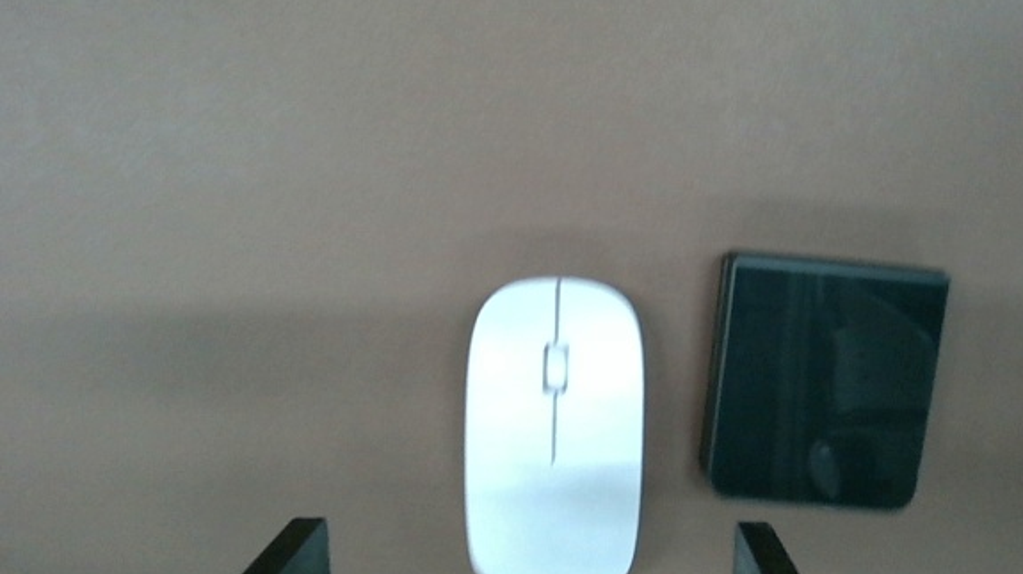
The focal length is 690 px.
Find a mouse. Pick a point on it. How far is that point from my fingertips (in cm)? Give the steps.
Where the fingertips would meet: at (531, 563), depth ≈ 16.4 cm
Mouse: at (555, 365), depth ≈ 21.8 cm
Forward = object depth - fingertip depth = 21.8 - 16.4 = 5.4 cm
Right of the fingertips ≈ 0.4 cm
Down from the fingertips ≈ -4.2 cm
Distance = √(forward² + right² + down²) = √(5.4² + 0.4² + (-4.2)²) = 6.9 cm
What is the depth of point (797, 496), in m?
0.229
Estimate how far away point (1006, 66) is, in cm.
22.5
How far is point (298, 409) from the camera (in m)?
0.241
